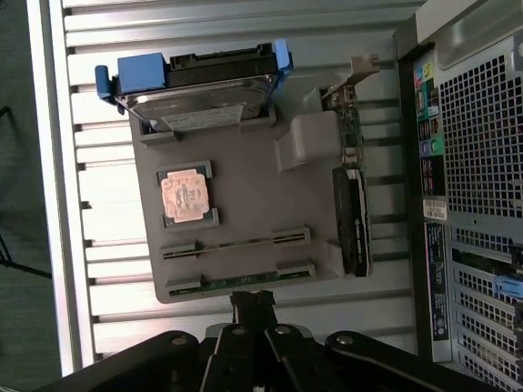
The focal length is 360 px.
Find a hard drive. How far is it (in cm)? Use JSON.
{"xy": [192, 92], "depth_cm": 21.7}
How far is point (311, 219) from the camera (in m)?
0.360
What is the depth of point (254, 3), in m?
0.366
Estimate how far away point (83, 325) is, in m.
0.370
